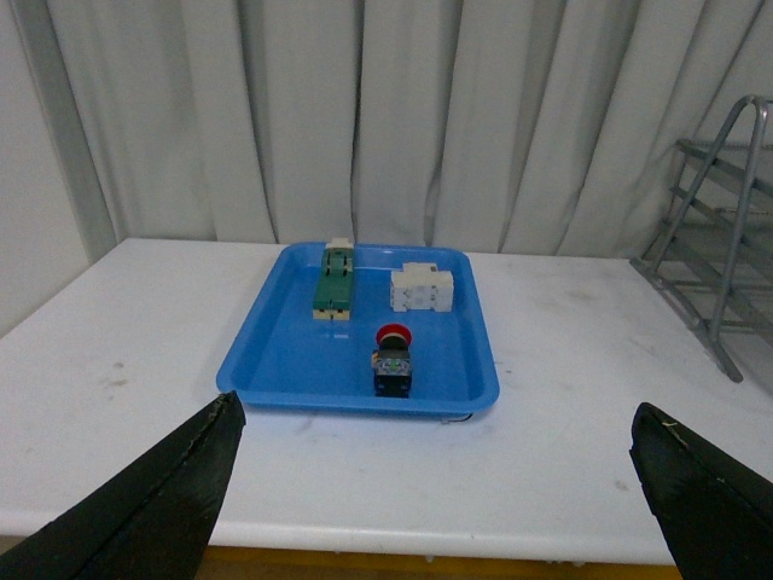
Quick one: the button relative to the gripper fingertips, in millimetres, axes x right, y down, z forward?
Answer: (-2, 38, 364)
